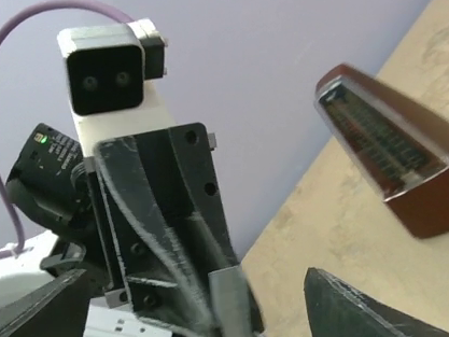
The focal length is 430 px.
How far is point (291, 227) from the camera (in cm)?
71.4
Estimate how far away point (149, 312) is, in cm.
22.0
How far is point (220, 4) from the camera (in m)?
0.676
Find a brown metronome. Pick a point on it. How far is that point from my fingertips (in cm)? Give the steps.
Where the fingertips would meet: pixel (195, 278), depth ≈ 14.9 cm
Brown metronome: pixel (429, 171), depth ≈ 42.2 cm
Ahead = object depth - fingertip depth = 42.2 - 14.9 = 27.3 cm
Right of the fingertips ≈ 23.2 cm
Down from the fingertips ≈ -7.4 cm
Total distance = sqrt(ahead^2 + right^2 + down^2) = sqrt(27.3^2 + 23.2^2 + (-7.4)^2) = 36.6 cm
